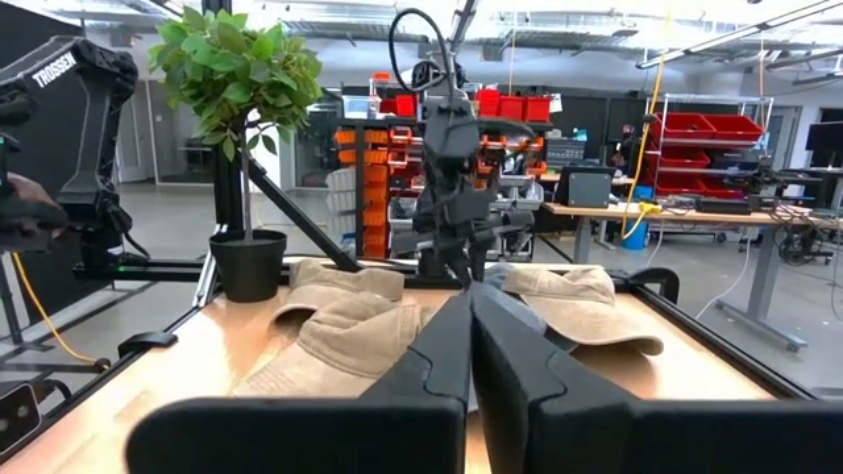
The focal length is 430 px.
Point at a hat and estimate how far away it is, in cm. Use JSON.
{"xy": [572, 298], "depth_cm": 52.2}
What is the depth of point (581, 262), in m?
2.742
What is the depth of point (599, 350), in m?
0.552
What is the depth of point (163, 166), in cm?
499.8
